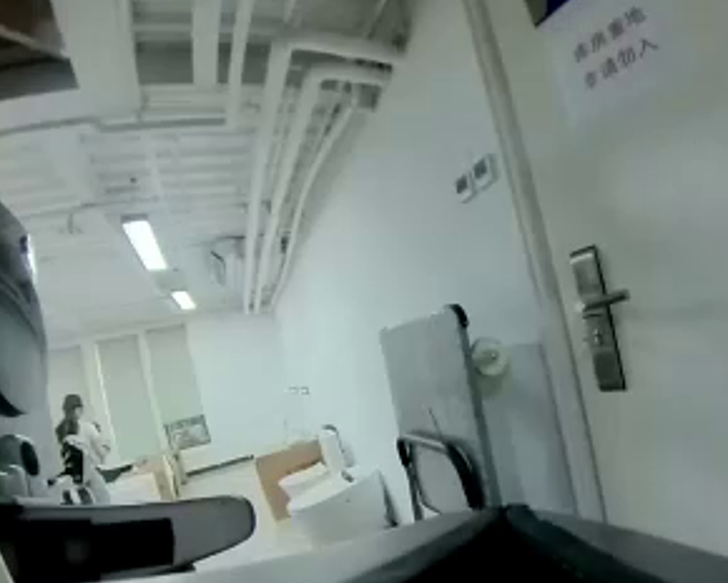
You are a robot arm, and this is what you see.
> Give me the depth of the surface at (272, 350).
about 6.53 m
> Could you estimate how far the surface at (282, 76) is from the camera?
about 1.54 m
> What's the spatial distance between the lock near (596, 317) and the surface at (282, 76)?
about 1.52 m
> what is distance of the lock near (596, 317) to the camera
about 0.69 m
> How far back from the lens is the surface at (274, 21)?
about 1.55 m
